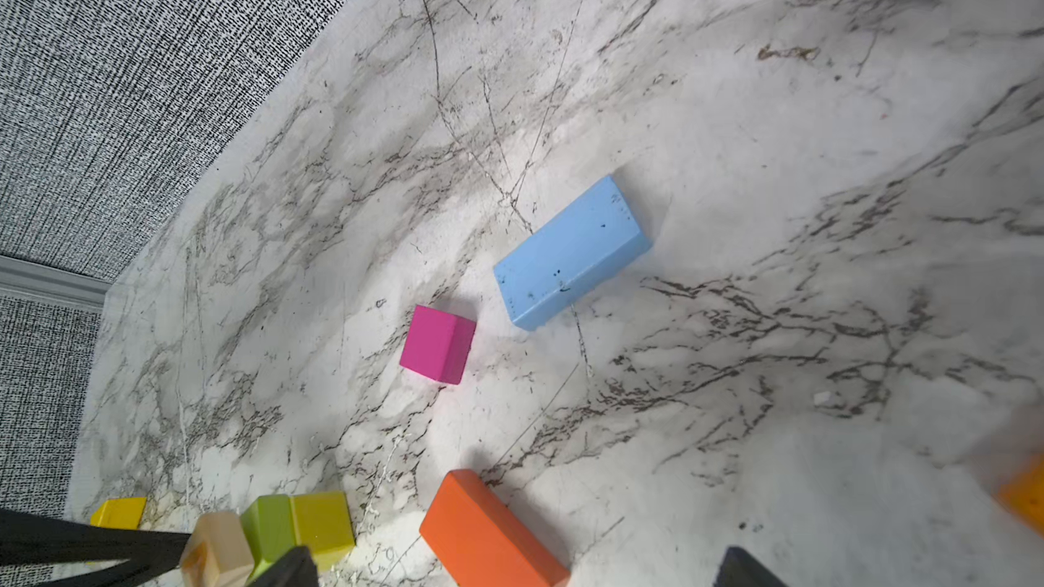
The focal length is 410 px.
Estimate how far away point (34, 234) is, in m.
0.593
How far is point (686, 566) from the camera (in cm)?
13.0
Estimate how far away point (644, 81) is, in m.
0.173
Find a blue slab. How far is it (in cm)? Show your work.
Location: (571, 252)
Edge pixels: (505, 304), (631, 209)
Size in pixels = sqrt((631 - 505)^2 + (304 - 209)^2) = 158 px
Actual size ≈ 6.0 cm
Distance = focal length * actual size / size in pixels = 410 * 6.0 / 158 = 15.6 cm
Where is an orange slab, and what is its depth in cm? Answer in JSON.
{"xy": [494, 558], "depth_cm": 15.2}
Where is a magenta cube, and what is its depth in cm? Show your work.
Location: (438, 343)
Edge pixels: (407, 337), (468, 354)
Size in pixels = sqrt((468 - 407)^2 + (354 - 337)^2) = 63 px
Actual size ≈ 3.2 cm
Distance = focal length * actual size / size in pixels = 410 * 3.2 / 63 = 20.8 cm
